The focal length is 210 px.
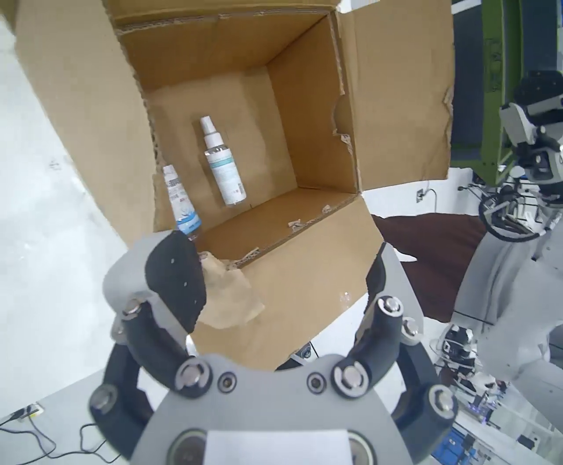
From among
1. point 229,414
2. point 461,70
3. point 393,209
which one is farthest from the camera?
point 393,209

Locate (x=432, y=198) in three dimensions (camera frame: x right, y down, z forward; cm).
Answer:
(168.1, -38.3, 216.2)

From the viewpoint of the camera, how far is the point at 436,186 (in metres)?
2.17

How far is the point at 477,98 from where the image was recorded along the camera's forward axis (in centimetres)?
89.0

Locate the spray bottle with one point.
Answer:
(221, 164)

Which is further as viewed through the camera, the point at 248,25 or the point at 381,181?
the point at 381,181

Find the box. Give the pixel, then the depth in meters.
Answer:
(308, 131), 0.346 meters

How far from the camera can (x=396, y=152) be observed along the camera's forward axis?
291mm

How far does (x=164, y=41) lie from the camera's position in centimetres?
18.1

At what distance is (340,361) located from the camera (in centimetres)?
5.9

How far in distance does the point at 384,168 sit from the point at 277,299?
0.24 m

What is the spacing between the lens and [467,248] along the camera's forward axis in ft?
2.03

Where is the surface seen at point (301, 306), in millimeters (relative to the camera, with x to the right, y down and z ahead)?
(33, 87, 252)

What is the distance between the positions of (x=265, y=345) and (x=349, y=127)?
299 millimetres

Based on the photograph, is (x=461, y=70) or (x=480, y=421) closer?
(x=461, y=70)

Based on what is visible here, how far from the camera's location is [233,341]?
22.1cm

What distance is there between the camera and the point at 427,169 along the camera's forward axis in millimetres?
291

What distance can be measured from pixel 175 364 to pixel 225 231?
0.27m

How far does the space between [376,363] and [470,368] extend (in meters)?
5.27
